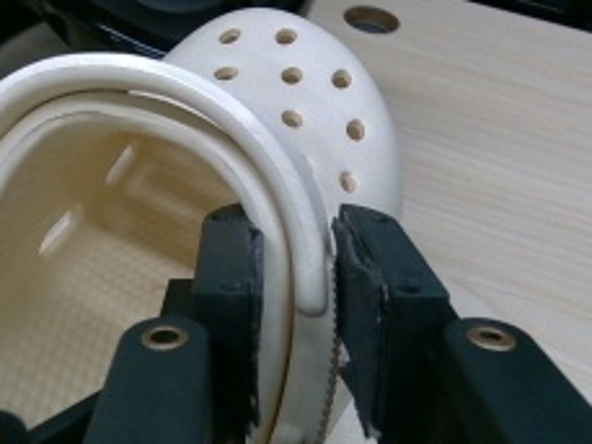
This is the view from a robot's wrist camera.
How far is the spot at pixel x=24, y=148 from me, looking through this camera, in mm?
about 120 mm
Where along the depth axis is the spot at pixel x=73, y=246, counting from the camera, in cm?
about 17.8 cm
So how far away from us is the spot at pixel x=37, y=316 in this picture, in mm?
about 168 mm
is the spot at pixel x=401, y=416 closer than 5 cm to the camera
no
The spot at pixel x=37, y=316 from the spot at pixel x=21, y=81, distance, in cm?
about 8.7 cm
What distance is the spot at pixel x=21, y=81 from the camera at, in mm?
about 108 mm
